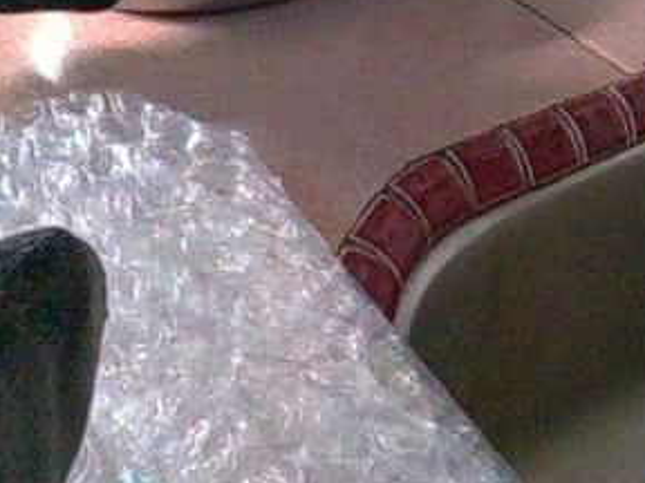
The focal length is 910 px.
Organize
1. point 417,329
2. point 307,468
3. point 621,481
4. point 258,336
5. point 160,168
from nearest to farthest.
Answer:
point 307,468 → point 258,336 → point 160,168 → point 417,329 → point 621,481

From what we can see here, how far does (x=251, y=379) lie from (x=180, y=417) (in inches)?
0.53

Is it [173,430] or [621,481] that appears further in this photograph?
[621,481]

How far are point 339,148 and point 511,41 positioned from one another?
78 mm

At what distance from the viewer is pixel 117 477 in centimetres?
13.5

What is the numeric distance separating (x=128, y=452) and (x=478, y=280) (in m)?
0.132

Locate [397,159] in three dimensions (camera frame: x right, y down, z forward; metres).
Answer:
(0.020, -0.022, 0.240)

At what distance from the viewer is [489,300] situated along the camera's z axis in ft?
0.836

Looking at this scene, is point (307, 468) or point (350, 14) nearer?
point (307, 468)

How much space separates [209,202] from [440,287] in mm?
76

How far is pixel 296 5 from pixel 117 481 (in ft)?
0.675

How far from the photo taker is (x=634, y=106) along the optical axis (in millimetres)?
261

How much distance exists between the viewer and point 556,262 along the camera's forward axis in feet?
0.875

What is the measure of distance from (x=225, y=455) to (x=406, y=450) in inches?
1.09

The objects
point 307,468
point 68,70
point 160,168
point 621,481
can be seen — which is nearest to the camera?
point 307,468

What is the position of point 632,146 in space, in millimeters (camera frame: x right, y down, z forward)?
(92, -28, 261)

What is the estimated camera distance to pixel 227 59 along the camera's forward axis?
279mm

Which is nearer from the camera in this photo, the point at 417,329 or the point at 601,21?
the point at 417,329

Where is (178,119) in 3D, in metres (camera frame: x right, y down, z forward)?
(-0.030, -0.026, 0.187)

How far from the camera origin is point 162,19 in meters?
0.299

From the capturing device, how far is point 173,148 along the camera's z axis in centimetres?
18.7

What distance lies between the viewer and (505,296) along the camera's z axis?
259 mm

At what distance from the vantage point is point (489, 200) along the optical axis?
241 mm
